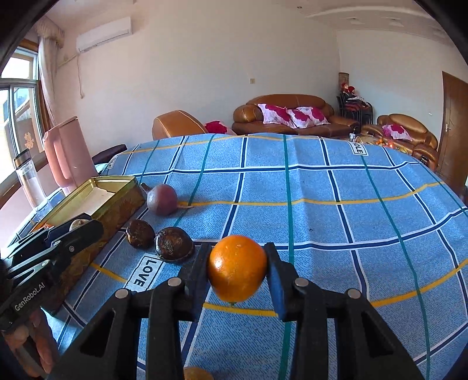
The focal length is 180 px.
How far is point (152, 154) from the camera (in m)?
0.395
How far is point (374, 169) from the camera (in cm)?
25.4
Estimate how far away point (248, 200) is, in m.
0.267
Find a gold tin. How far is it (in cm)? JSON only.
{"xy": [116, 201], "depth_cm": 24.0}
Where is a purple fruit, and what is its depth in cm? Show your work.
Pixel: (161, 199)
Endpoints: (157, 185), (167, 216)
Size in pixels = sqrt((167 - 157)^2 + (216 - 185)^2) = 33 px
Real size: about 4.8 cm
Depth = focal length * real size / size in pixels = 180 * 4.8 / 33 = 26.2 cm
